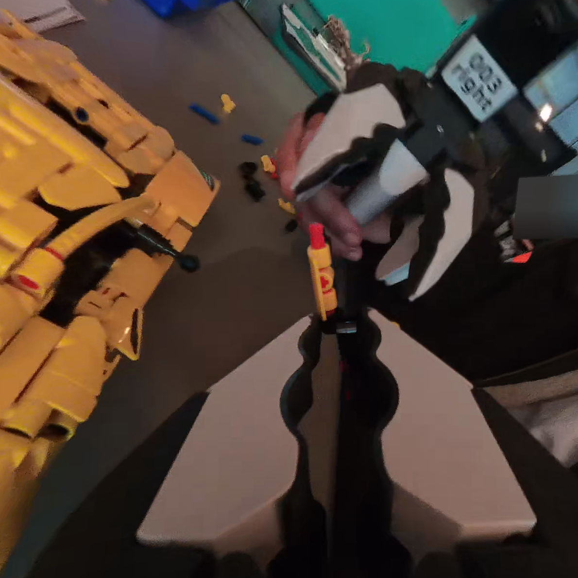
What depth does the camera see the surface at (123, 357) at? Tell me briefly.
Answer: About 17.9 centimetres.
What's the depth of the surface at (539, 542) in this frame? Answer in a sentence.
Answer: It's 5.2 centimetres away.
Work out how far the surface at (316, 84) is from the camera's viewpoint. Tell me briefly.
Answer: Somewhere near 74.0 centimetres.
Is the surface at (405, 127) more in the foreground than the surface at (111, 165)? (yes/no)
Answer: No
